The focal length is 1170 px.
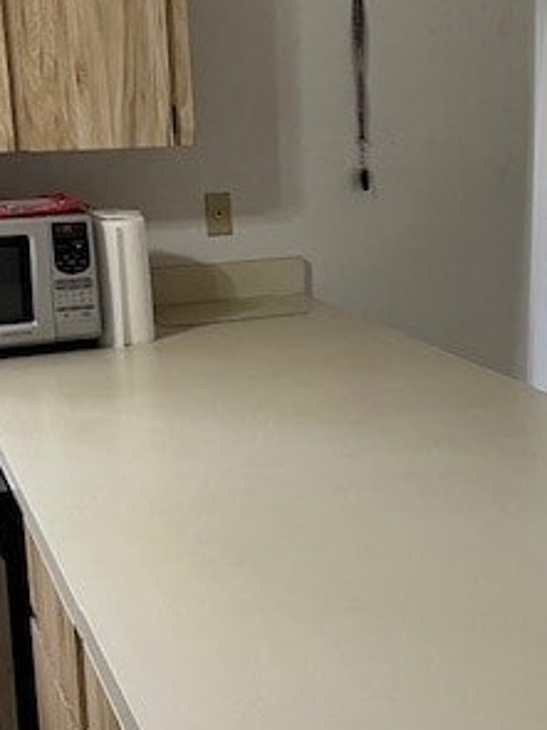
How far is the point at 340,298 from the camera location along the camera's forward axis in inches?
127

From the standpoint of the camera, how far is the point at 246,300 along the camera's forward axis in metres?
3.11

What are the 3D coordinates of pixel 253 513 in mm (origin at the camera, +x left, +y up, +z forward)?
(24, -191, 1523)

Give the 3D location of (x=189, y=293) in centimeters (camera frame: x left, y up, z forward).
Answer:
(21, 19, 307)

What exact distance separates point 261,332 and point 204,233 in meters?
0.46

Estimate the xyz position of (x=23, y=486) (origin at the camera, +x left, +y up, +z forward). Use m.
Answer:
(0.35, -0.17, 1.69)

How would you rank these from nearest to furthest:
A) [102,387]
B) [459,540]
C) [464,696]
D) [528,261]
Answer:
[464,696] → [459,540] → [102,387] → [528,261]

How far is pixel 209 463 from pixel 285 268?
147 centimetres

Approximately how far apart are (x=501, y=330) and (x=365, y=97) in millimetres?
785

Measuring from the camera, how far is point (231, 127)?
10.0 feet

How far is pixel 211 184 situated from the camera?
3.06 m

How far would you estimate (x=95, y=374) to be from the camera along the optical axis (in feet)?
7.80

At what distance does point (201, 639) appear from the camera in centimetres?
119

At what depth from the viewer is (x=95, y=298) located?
2.58 metres

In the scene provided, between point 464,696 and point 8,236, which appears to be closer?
point 464,696

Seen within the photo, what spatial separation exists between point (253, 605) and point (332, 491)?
361 mm

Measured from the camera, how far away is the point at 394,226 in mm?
3239

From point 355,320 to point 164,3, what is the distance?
2.77 feet

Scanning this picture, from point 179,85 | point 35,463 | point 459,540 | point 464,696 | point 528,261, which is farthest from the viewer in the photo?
point 528,261

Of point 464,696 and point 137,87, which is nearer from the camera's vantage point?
point 464,696

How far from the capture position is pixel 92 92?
8.57ft

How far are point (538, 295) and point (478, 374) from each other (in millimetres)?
1239

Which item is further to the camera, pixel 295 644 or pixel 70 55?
pixel 70 55
